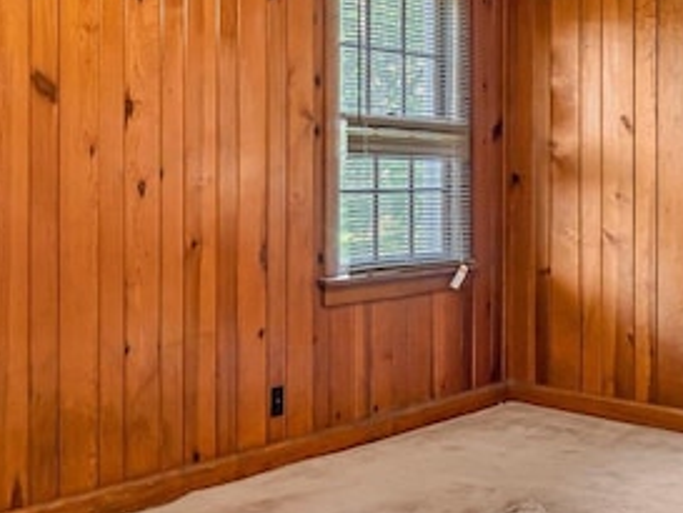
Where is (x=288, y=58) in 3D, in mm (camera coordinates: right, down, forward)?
(-215, -806, 3949)

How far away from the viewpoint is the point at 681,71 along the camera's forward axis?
15.3 feet

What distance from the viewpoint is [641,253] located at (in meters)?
4.87

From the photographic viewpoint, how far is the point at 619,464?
423 centimetres

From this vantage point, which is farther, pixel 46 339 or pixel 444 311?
pixel 444 311

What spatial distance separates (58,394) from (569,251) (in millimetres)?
2838

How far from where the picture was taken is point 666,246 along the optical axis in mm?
4797

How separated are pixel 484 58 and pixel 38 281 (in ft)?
9.16

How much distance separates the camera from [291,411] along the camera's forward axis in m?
4.08

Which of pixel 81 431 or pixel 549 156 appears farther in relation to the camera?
pixel 549 156

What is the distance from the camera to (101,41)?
3233 millimetres

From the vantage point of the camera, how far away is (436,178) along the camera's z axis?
4.81 meters

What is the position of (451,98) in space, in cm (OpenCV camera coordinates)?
(53, -78, 485)

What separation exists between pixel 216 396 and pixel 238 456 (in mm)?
259

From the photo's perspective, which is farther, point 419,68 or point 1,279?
point 419,68

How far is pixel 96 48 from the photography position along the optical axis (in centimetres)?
322

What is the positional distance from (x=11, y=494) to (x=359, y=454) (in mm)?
1591

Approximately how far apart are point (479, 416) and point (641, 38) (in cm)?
196

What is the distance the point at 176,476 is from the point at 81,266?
88 cm

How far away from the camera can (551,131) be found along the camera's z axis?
5.10m

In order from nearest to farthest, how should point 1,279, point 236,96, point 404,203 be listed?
point 1,279
point 236,96
point 404,203

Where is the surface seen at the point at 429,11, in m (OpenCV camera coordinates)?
(0.42, -1.18, 4.71)

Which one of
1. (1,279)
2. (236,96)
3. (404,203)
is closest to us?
(1,279)
